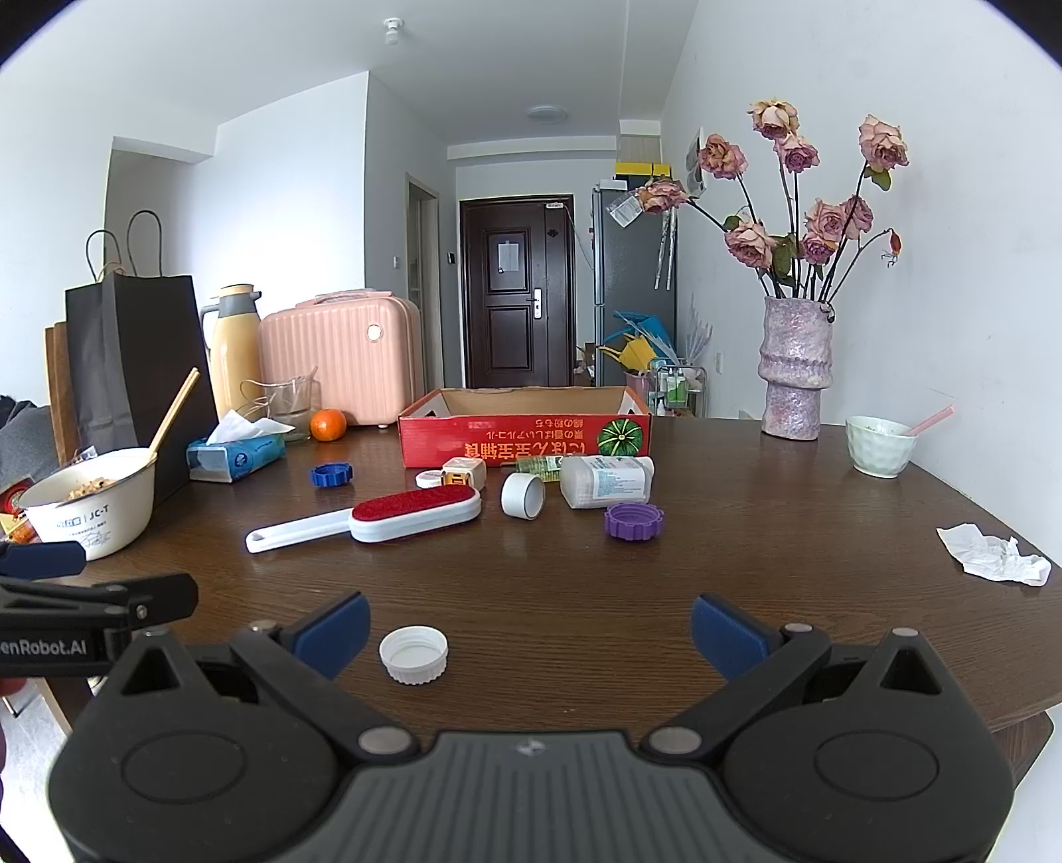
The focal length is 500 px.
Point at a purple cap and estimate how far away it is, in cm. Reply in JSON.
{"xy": [634, 520], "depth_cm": 44.3}
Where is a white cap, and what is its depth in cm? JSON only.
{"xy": [413, 654], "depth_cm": 27.9}
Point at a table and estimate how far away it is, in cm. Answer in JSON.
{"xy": [598, 598], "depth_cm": 35.9}
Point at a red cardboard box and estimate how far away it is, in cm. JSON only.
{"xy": [525, 435], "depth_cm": 62.6}
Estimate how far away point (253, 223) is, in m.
2.729
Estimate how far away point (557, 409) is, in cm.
84.3
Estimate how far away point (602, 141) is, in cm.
389.8
